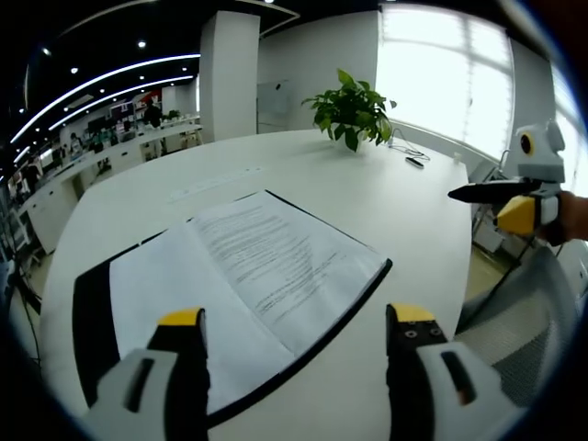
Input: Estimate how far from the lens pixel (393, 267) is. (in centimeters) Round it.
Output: About 26 cm.
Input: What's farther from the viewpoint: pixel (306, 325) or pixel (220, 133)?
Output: Pixel (220, 133).
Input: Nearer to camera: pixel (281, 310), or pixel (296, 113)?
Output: Pixel (281, 310).
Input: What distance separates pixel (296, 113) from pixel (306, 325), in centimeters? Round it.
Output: About 332 cm.
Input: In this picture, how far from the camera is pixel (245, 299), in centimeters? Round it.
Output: About 20 cm.
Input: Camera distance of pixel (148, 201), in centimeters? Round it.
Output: About 40 cm.
